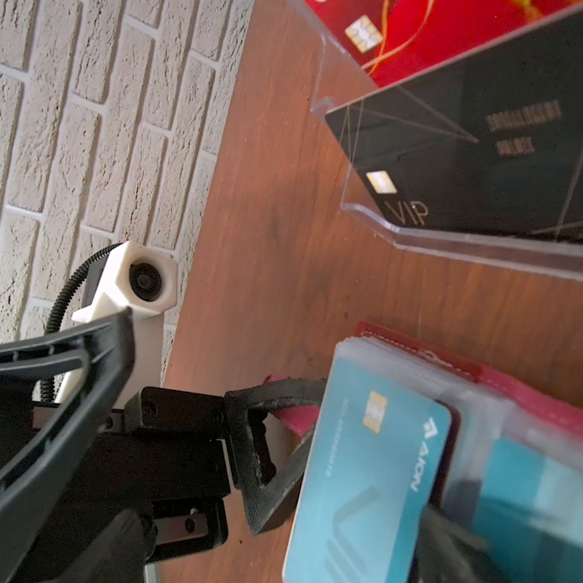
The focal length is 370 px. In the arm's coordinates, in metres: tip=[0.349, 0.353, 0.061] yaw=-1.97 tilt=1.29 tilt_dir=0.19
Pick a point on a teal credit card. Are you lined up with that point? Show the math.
Teal credit card: pixel (381, 435)
Spot straight below the gripper: (376, 526)
Offset right in the image ≈ 0.008 m
Offset up in the image ≈ 0.023 m
Image right, in the arm's axes = (cos(yaw), sin(yaw)) = (cos(-1.97), sin(-1.97)) = (-0.389, -0.921)
Image up, in the arm's axes = (-sin(yaw), cos(yaw)) = (0.921, -0.389)
Move = offset right × image right + offset up × image up = 0.008 × (-0.389, -0.921) + 0.023 × (0.921, -0.389) = (0.018, -0.016) m
Target = tip + move = (0.349, 0.353) + (0.018, -0.016) = (0.367, 0.337) m
Length of the move = √(0.018² + (-0.016)²) = 0.024 m
Lined up (within 0.02 m)? 0.024 ≥ 0.02, so no
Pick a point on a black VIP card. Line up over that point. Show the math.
Black VIP card: pixel (509, 144)
Spot straight below the gripper: (376, 526)
Offset right in the image ≈ 0.070 m
Offset up in the image ≈ 0.069 m
Image right, in the arm's axes = (cos(yaw), sin(yaw)) = (cos(-1.97), sin(-1.97)) = (-0.389, -0.921)
Image up, in the arm's axes = (-sin(yaw), cos(yaw)) = (0.921, -0.389)
Move = offset right × image right + offset up × image up = 0.070 × (-0.389, -0.921) + 0.069 × (0.921, -0.389) = (0.036, -0.091) m
Target = tip + move = (0.349, 0.353) + (0.036, -0.091) = (0.385, 0.262) m
Length of the move = √(0.036² + (-0.091)²) = 0.098 m
Lined up before the move (within 0.02 m)? 0.098 ≥ 0.02, so no
